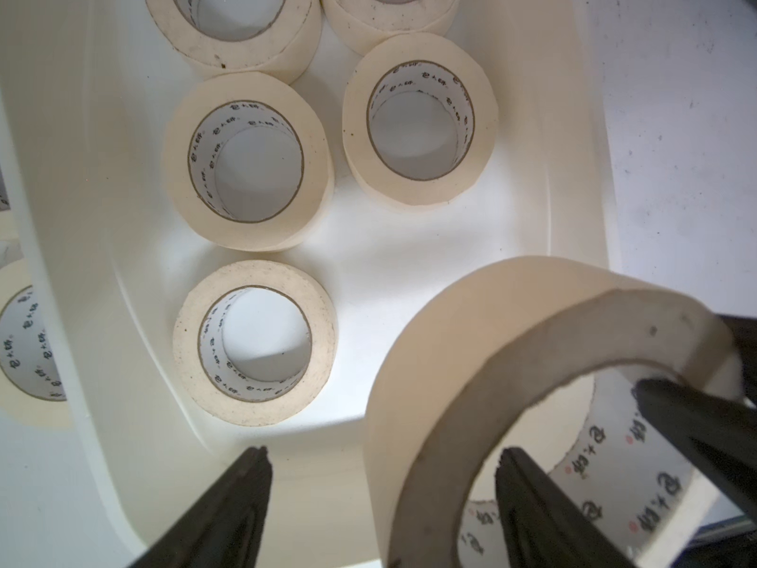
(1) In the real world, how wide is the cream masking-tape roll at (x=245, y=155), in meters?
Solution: Probably around 0.116 m.
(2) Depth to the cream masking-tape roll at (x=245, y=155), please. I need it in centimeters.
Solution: The cream masking-tape roll at (x=245, y=155) sits about 25.8 cm away.
